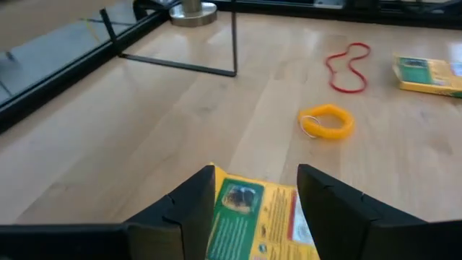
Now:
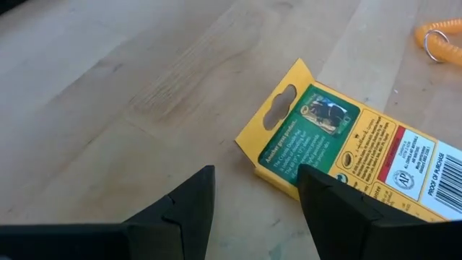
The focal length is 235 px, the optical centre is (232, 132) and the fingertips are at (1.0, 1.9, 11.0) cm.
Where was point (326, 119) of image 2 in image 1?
[242, 202]
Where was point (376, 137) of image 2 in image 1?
[279, 205]
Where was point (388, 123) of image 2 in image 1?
[284, 190]
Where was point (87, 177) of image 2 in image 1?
out of view
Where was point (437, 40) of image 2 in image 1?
[311, 122]
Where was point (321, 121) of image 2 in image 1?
[238, 205]
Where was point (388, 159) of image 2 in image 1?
[291, 219]
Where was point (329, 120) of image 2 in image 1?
[244, 203]
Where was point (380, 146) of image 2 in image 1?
[283, 211]
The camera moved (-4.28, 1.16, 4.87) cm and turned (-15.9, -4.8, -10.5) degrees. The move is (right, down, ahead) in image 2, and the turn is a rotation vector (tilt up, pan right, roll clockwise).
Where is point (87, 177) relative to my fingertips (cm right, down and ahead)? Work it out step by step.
Same point in image 1: out of view, so can't triangulate
Depth ≈ 13.0 cm
Right of the camera = (x - centre x) * depth / focal length = (87 - 232) * 13.0 / 235 = -8.0 cm
Down from the camera = (y - centre y) * depth / focal length = (177 - 132) * 13.0 / 235 = 2.5 cm
From the fingertips = (right, down, depth) - fingertips = (-8.0, 2.5, 13.0) - (1.0, 1.9, 11.0) = (-9.0, 0.6, 2.0) cm
Between the fingers? no
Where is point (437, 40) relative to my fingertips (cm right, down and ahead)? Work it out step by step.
Same point in image 1: (311, 122)
Lens distortion: small
With the camera's turn undone = (311, 122) rotated by (15.9, 4.8, 10.5) degrees = (344, 71)
Disparity in x = 344 - 437 = -93 px
Pixels from centre = 344 - 232 = 112 px
Depth = (focal length * move right - pixels from centre * move ahead) / disparity = (235 * (-4.28) - 112 * 4.87) / (-93) = (-1005.8 - 545.44) / (-93) = -1551.24 / (-93) = 16.7 cm
Right of the camera ≈ 14.8 cm
Down from the camera ≈ -6.7 cm
From the fingertips = (right, down, depth) - fingertips = (14.8, -6.7, 16.7) - (1.0, 1.9, 11.0) = (13.8, -8.6, 5.7) cm
Between the fingers? no
